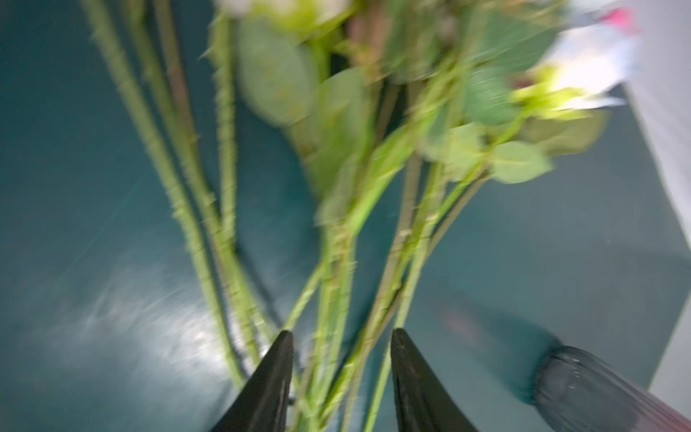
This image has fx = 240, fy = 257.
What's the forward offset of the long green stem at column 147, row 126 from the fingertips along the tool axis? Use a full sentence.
Ignoring sideways offset, the long green stem at column 147, row 126 is ahead of the fingertips along the gripper's axis by 2.9 inches.
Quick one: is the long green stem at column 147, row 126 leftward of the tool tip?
Yes
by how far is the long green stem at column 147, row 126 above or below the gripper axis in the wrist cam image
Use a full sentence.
Looking through the wrist camera, the vertical separation between the gripper's forward line and the long green stem at column 147, row 126 is 2.6 inches up.
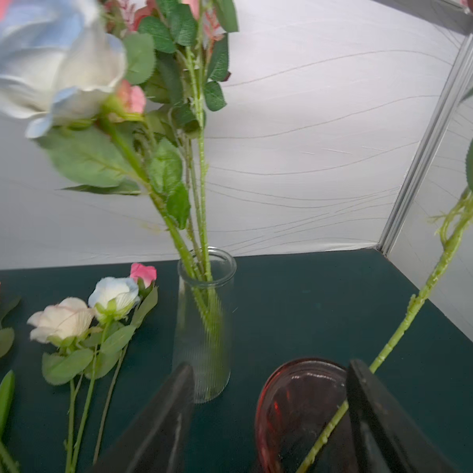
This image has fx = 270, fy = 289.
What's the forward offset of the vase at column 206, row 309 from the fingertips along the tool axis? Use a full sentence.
Ignoring sideways offset, the vase at column 206, row 309 is ahead of the fingertips along the gripper's axis by 6.9 inches.
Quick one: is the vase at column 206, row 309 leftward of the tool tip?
Yes
